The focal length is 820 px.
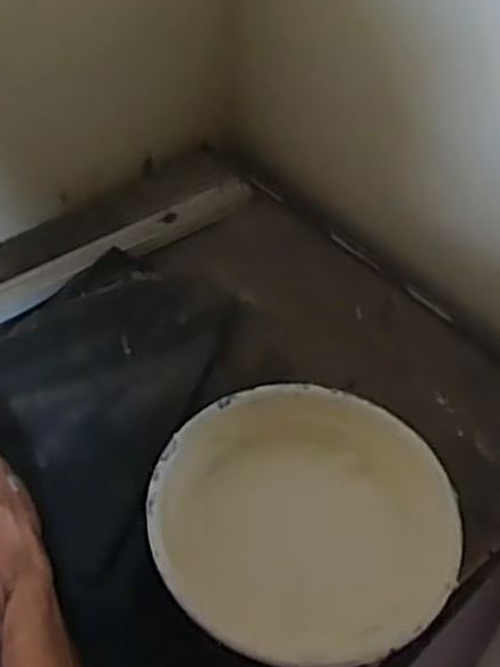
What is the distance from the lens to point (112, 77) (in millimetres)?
796

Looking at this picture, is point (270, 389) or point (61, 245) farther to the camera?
point (61, 245)

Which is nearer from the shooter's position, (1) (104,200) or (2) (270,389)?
(2) (270,389)

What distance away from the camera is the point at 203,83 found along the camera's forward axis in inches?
33.20

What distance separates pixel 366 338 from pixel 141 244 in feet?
0.734

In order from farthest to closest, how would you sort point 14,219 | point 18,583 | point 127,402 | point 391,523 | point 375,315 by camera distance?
1. point 14,219
2. point 375,315
3. point 127,402
4. point 391,523
5. point 18,583

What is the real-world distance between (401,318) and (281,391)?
177 mm

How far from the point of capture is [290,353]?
0.700 m

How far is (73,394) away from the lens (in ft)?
2.138

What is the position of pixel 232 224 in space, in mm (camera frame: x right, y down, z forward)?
(-17, -107, 793)

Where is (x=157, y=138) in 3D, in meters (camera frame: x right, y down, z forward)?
(-0.098, -0.206, 0.856)

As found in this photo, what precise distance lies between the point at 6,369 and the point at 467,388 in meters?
0.373

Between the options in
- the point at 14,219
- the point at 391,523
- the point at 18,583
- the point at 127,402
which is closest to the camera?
the point at 18,583

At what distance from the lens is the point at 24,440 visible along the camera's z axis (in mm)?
618

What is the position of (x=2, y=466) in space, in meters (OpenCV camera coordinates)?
(-0.165, 0.089, 0.543)

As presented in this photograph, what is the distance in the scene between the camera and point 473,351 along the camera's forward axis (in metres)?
0.695

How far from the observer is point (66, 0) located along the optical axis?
28.44 inches

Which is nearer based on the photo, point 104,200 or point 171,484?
point 171,484

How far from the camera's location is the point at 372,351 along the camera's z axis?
27.44 inches

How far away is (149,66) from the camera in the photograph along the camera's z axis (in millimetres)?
807

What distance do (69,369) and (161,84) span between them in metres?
0.333

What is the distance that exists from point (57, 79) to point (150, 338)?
277 mm

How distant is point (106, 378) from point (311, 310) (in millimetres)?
194
